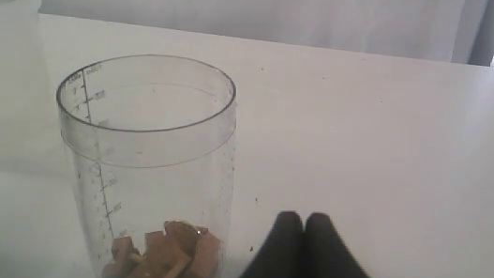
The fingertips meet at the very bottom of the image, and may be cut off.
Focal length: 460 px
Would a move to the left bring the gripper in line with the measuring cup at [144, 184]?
yes
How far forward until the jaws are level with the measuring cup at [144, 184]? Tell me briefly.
3.4 inches in the pointing direction.
